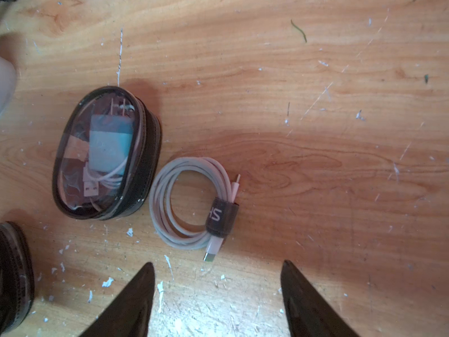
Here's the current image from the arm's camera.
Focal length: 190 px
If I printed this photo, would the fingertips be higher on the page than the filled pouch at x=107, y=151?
no
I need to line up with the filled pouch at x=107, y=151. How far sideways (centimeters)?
left: 9.5 cm
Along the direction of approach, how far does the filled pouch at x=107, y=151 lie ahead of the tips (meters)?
about 0.083 m
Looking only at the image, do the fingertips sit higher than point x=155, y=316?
yes
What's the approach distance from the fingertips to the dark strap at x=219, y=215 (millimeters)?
about 43 mm
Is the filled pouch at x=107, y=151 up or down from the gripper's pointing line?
up
